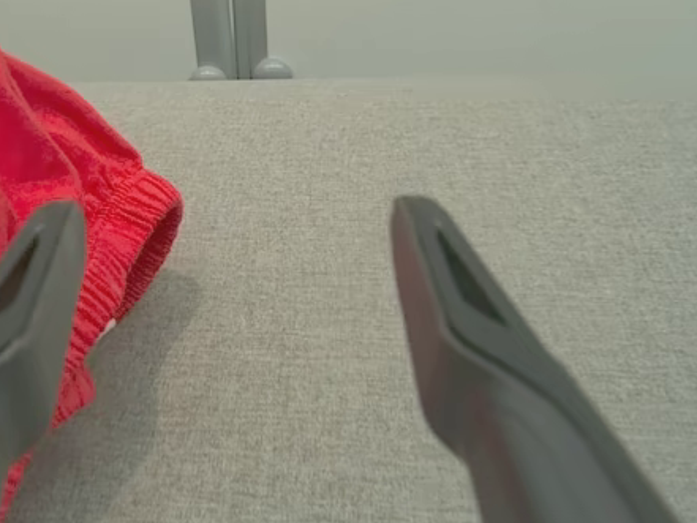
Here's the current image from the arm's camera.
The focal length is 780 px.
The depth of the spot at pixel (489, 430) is 0.084 meters.
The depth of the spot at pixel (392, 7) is 0.678 meters.
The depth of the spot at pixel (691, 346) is 0.270 meters.
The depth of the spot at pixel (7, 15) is 0.648 meters.
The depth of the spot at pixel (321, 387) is 0.246 meters.
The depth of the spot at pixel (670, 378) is 0.260 meters.
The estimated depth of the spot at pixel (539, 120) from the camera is 0.384 meters.
